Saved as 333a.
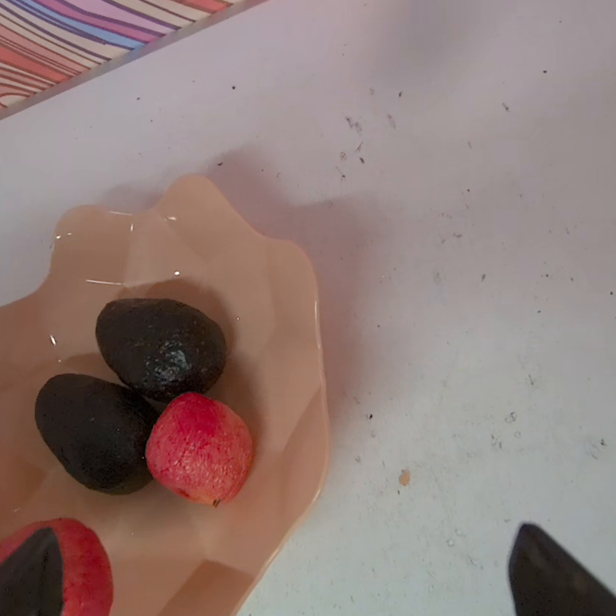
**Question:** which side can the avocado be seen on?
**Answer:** left

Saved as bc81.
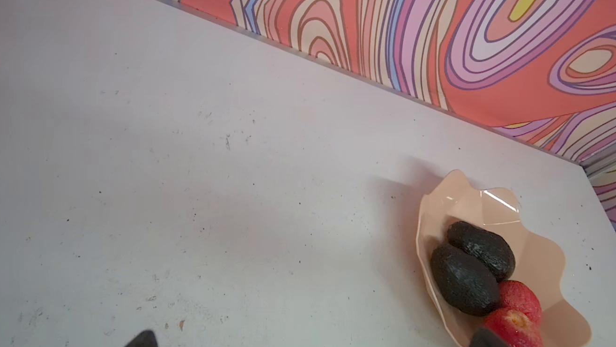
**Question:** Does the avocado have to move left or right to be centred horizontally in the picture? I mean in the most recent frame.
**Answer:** left

